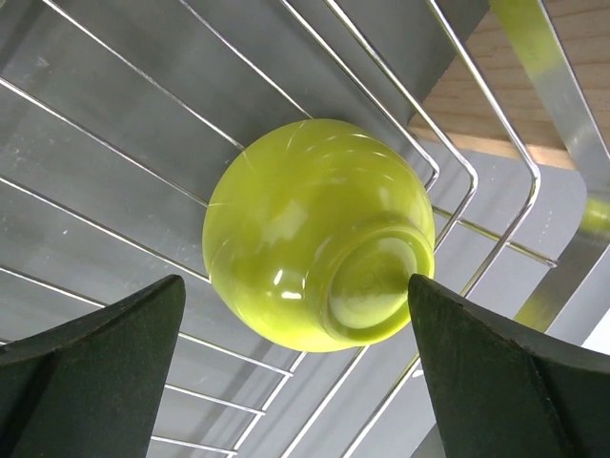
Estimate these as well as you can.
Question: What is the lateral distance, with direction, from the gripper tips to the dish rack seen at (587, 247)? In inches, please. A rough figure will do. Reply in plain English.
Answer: The side offset from the fingertips to the dish rack seen at (587, 247) works out to 5 in right.

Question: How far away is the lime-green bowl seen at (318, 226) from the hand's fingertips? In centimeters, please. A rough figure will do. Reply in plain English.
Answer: The separation between the fingertips and the lime-green bowl seen at (318, 226) measures 3 cm.

